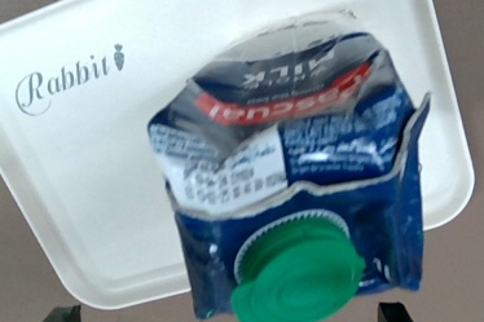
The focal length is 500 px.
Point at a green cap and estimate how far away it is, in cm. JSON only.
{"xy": [297, 283], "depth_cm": 12.0}
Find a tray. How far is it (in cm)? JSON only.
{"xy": [93, 142], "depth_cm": 33.6}
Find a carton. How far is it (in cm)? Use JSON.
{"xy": [286, 162], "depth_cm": 11.9}
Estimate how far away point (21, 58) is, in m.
0.32
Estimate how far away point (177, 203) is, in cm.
12.5
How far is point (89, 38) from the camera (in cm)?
31.3
